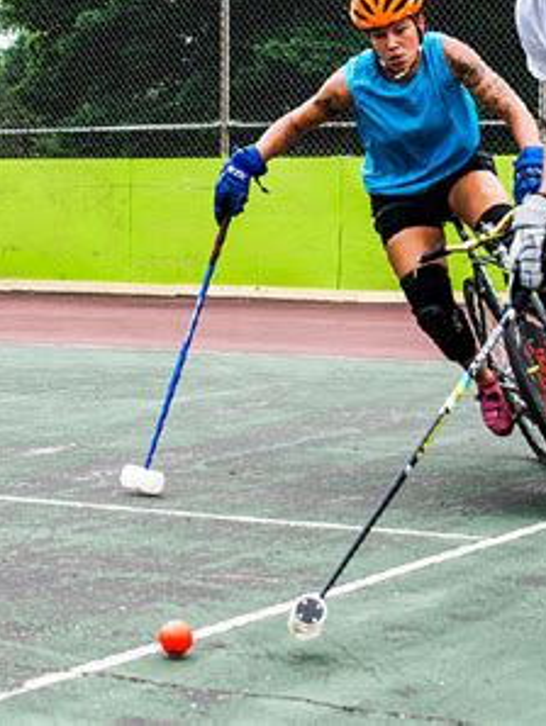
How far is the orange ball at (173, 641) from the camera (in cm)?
445.7
